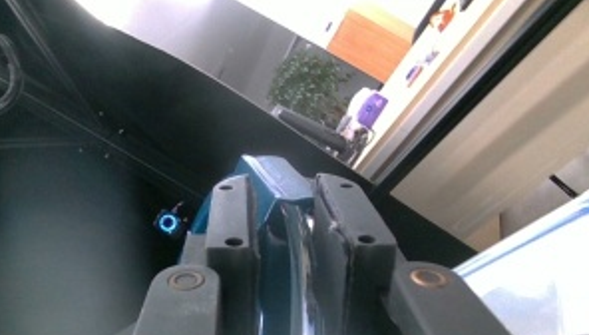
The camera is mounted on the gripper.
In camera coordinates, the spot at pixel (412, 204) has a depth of 1.64 m.
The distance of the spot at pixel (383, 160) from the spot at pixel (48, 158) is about 1.10 m.
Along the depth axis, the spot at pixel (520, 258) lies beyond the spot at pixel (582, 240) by 0.02 m.
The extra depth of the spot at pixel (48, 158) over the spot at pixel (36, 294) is 0.19 m.
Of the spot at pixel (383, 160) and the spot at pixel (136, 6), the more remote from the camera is the spot at pixel (136, 6).
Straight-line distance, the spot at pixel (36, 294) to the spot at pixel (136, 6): 2.53 m.
